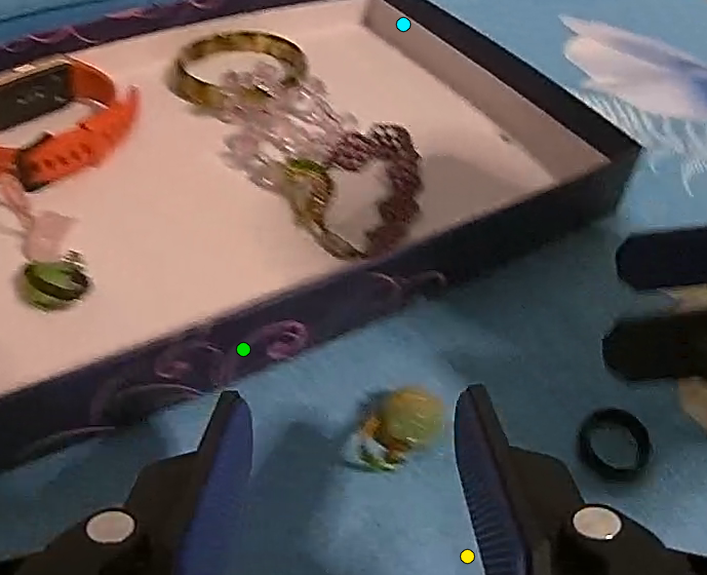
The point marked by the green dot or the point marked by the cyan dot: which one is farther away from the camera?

point marked by the cyan dot

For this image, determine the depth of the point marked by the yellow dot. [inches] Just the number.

5.5

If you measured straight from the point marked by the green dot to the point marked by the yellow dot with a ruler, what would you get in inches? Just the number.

3.0

